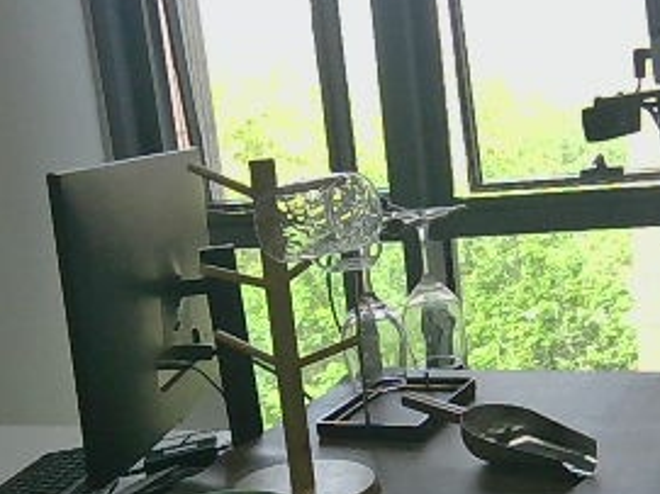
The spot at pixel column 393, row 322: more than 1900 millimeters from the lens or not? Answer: No
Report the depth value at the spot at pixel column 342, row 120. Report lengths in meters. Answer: About 1.612 meters
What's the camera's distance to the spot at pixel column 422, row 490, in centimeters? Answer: About 110.3 centimeters
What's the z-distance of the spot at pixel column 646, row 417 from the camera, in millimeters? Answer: About 1256 millimeters
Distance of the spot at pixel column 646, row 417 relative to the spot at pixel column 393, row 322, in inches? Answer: About 13.6 inches
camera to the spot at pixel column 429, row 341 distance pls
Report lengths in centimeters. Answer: About 147.9 centimeters
